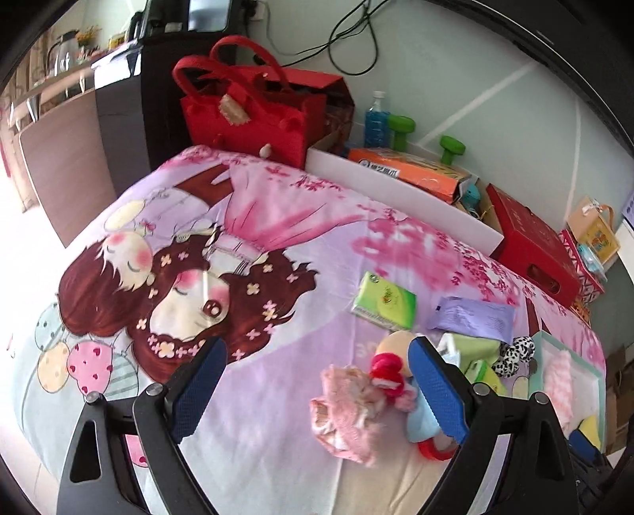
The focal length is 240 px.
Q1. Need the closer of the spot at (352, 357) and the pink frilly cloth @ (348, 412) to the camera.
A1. The pink frilly cloth @ (348, 412) is nearer.

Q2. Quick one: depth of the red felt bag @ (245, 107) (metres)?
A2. Its depth is about 0.348 m.

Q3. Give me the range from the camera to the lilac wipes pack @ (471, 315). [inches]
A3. I'd say 8.7 in.

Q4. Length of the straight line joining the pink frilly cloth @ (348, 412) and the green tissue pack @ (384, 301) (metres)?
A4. It's about 0.122 m.

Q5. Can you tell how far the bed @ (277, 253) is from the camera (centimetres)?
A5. That's 27.6 cm.

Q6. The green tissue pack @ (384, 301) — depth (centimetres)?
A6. It's 23.4 cm away.

